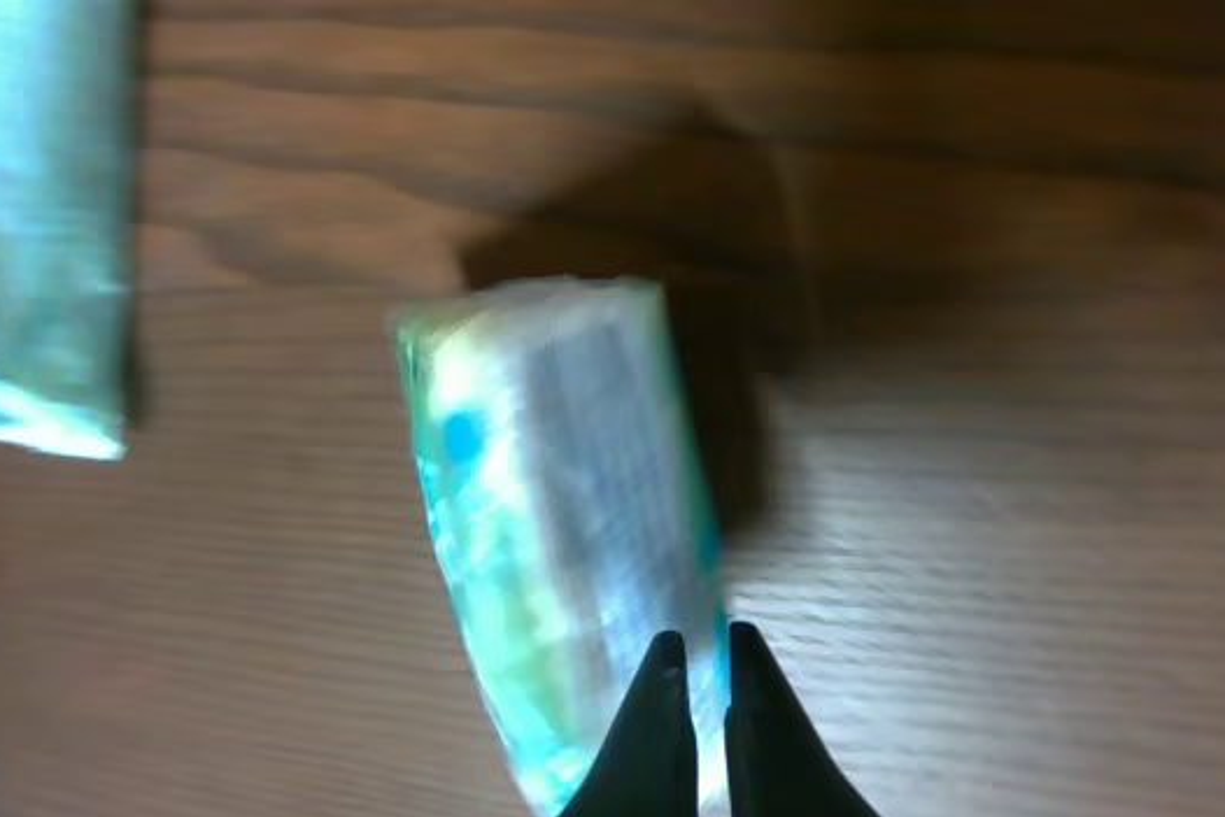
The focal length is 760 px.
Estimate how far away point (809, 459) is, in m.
0.130
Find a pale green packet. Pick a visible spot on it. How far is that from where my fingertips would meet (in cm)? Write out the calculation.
Where the fingertips would meet: pixel (685, 692), depth ≈ 9.5 cm
Pale green packet: pixel (567, 503), depth ≈ 10.4 cm
Forward = object depth - fingertip depth = 10.4 - 9.5 = 0.9 cm
Right of the fingertips ≈ -1.6 cm
Down from the fingertips ≈ -2.3 cm
Straight-line distance = √(forward² + right² + down²) = √(0.9² + (-1.6)² + (-2.3)²) = 2.9 cm
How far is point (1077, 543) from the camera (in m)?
0.123
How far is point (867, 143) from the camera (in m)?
0.115
